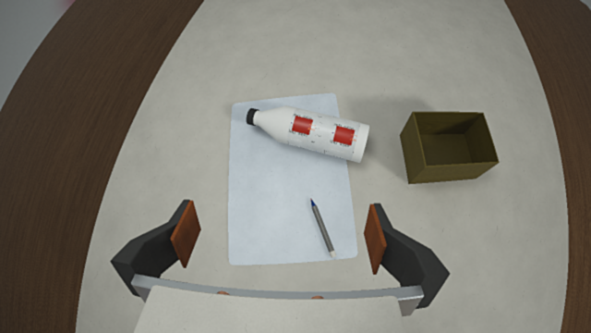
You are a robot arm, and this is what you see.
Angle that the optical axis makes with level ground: 68 degrees
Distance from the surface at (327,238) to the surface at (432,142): 262 mm
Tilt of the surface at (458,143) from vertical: 90 degrees
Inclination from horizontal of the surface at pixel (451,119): 90 degrees
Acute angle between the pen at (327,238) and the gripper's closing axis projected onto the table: 69 degrees
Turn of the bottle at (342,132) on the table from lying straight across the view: 18 degrees
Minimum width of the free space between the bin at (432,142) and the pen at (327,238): 161 mm
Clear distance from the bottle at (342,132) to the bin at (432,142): 66 mm
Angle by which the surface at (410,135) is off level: 90 degrees
